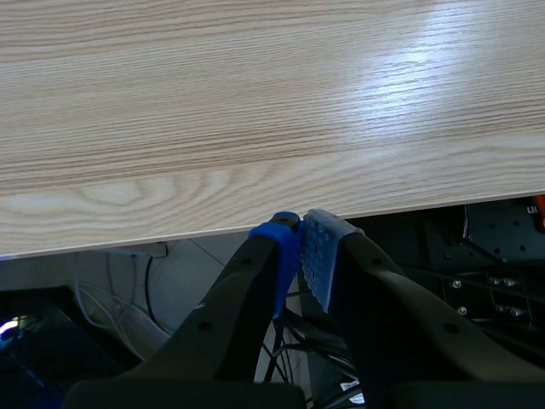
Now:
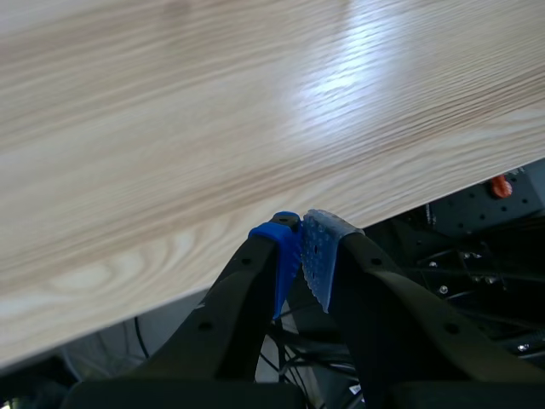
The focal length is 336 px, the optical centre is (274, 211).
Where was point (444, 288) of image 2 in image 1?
[463, 309]
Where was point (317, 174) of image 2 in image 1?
[367, 143]
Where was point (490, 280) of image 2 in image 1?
[516, 313]
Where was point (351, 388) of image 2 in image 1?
[342, 385]
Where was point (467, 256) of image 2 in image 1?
[496, 282]
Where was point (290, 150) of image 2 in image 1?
[345, 114]
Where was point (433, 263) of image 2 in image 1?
[458, 282]
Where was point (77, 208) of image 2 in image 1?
[124, 124]
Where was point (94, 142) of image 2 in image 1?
[154, 65]
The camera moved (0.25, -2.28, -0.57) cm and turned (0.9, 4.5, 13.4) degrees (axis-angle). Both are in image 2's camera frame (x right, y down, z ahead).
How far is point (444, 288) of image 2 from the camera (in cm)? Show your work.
Match in image 1: (463, 309)
Lens distortion: small
Corrected for the turn = (463, 309) rotated by (-0.9, -4.5, -13.4) degrees = (448, 269)
Parallax in y = 269 - 288 = -19 px
Pixels from centre = 269 - 211 = 58 px
Depth = (focal length * move down - pixels from centre * move ahead) / parallax = (336 * (-2.28) - 58 * (-0.57)) / (-19) = (-766.08 - (-33.06)) / (-19) = -733.02 / (-19) = 38.6 cm
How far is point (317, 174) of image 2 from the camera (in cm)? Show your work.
Match in image 1: (367, 143)
Lens distortion: small
Corrected for the turn = (367, 143) rotated by (-0.9, -4.5, -13.4) degrees = (322, 133)
Parallax in y = 133 - 174 = -41 px
Pixels from centre = 133 - 211 = -78 px
Depth = (focal length * move down - pixels from centre * move ahead) / parallax = (336 * (-2.28) - (-78) * (-0.57)) / (-41) = (-766.08 - 44.46) / (-41) = -810.54 / (-41) = 19.8 cm
